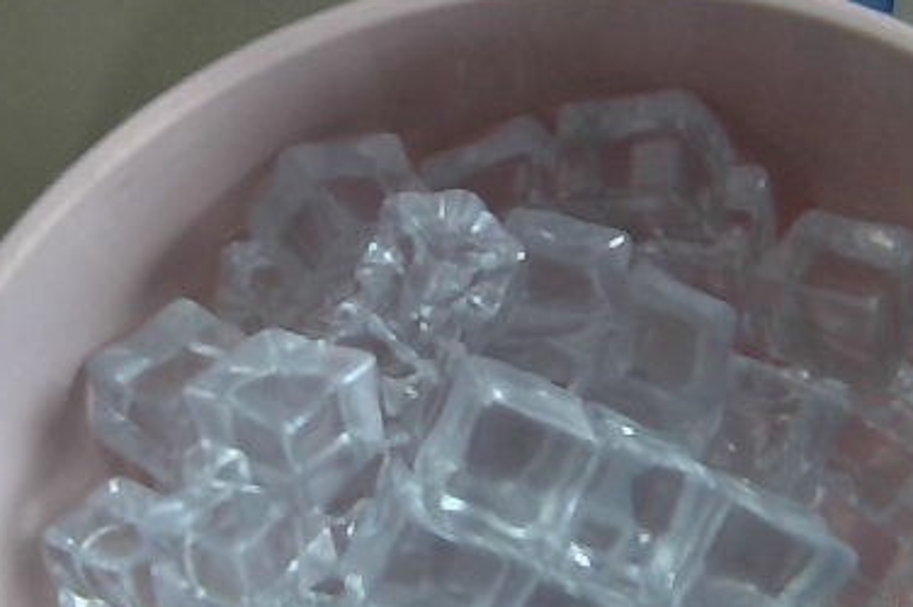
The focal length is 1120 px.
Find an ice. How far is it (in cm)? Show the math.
Pixel: (139, 375)
Edges: (120, 455), (184, 300)
Apparent span = sqrt((184 - 120)**2 + (455 - 300)**2) = 168 px
Physical span ~ 2.9 cm
Distance from the camera = focal length * physical span / apparent span = 1120 * 2.9 / 168 = 19.3 cm
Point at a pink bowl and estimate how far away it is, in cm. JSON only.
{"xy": [872, 120], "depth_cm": 16.7}
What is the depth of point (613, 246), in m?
0.195
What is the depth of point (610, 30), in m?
0.159
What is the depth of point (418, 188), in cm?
19.7
